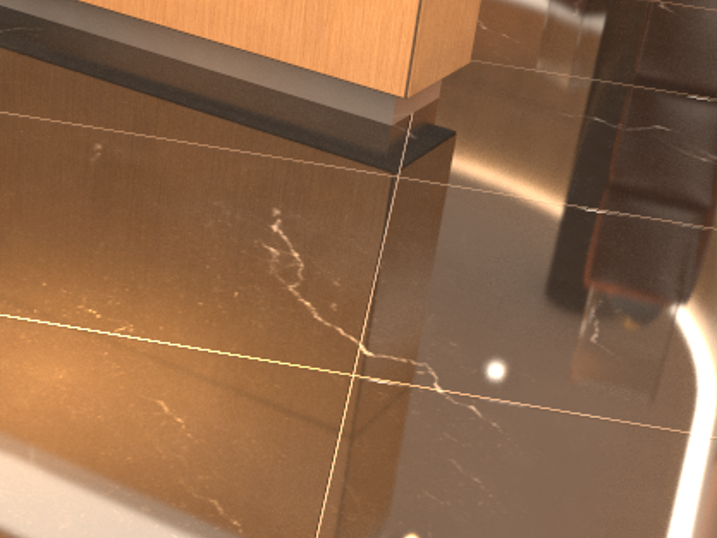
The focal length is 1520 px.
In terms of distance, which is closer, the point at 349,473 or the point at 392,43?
the point at 349,473

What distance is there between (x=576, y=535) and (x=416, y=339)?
657 mm

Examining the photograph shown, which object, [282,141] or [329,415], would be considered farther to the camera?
[282,141]

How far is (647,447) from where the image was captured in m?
2.77

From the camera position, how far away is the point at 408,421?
2735 millimetres

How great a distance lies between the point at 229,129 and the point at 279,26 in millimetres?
351

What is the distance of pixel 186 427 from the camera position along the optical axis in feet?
8.59

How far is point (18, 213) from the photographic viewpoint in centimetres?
329

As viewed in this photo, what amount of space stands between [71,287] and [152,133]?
87 cm

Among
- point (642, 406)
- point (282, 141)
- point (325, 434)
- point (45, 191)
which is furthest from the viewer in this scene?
point (282, 141)

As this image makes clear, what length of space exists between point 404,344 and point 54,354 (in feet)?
2.25

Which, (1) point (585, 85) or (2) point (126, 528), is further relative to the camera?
(1) point (585, 85)

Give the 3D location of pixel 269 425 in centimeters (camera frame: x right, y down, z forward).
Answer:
(-16, 27, 266)

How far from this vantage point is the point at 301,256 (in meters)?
3.29

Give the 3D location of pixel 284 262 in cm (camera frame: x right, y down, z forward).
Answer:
(-16, -1, 325)

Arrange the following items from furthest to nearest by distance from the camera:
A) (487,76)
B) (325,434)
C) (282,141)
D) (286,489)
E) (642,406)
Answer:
(487,76), (282,141), (642,406), (325,434), (286,489)

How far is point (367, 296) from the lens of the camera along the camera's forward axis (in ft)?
10.4

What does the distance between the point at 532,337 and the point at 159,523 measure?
3.35ft

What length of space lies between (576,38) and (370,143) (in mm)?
1321

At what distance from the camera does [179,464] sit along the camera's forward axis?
2513mm

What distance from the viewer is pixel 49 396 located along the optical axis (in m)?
2.65

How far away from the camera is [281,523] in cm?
240

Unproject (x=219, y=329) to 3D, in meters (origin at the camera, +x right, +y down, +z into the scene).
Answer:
(-0.27, 0.12, 2.95)
